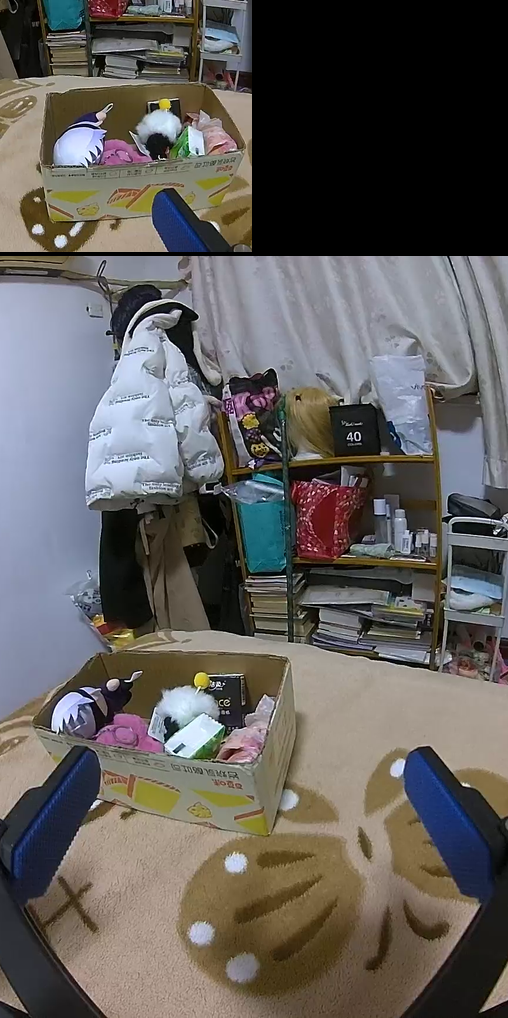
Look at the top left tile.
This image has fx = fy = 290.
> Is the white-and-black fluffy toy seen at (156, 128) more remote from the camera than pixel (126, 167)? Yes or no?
Yes
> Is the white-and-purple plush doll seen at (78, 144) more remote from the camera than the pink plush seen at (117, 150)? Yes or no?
No
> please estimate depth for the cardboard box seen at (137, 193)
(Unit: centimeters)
33.3 cm
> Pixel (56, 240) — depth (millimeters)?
335 mm
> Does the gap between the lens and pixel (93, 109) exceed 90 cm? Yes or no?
No
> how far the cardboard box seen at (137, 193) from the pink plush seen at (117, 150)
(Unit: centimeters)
5.7 cm
